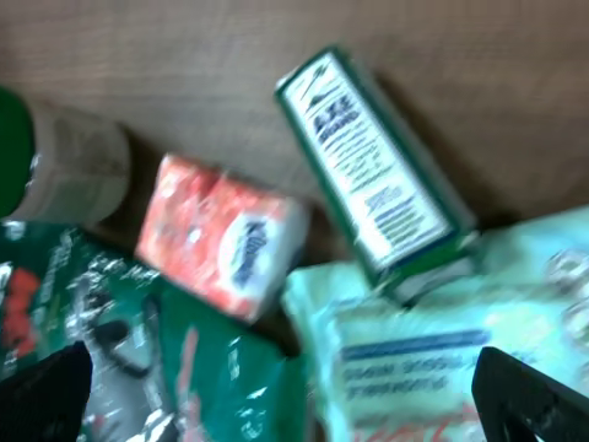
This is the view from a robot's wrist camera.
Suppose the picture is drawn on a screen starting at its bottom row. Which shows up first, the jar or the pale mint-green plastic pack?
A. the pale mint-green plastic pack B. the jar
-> A.
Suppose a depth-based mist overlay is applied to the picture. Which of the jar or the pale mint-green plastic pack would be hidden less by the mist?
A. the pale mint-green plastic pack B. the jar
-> A.
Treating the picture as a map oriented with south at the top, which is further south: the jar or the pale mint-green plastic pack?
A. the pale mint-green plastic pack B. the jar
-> B.
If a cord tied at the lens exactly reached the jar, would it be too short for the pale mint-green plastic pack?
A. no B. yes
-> A.
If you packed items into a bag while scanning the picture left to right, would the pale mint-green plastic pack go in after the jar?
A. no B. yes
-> B.
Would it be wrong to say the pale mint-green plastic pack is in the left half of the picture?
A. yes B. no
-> A.
